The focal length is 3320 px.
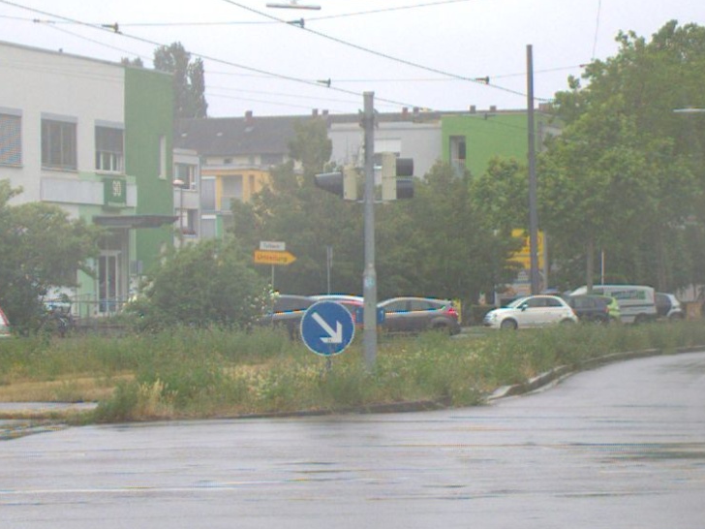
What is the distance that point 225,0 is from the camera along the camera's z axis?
117 ft

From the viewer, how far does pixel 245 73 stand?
3606cm

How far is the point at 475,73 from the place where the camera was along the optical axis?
1418 inches

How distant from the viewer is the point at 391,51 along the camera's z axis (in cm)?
3607

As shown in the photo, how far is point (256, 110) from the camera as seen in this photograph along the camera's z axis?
36.0m
